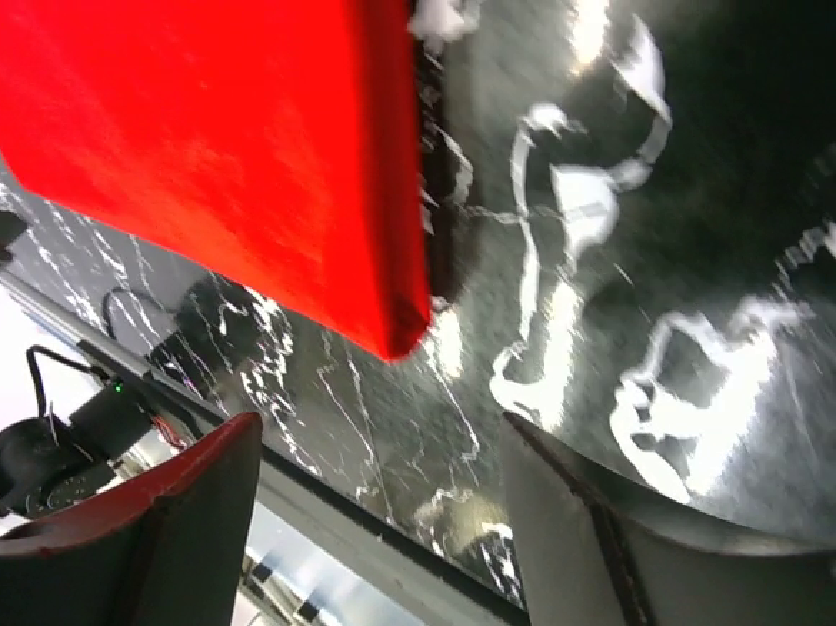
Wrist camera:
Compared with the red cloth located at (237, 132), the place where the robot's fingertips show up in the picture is lower.
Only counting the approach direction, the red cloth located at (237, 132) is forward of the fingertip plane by 5.9 centimetres.
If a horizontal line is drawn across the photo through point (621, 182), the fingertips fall below it.
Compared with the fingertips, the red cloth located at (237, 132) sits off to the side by 3.7 centimetres left.
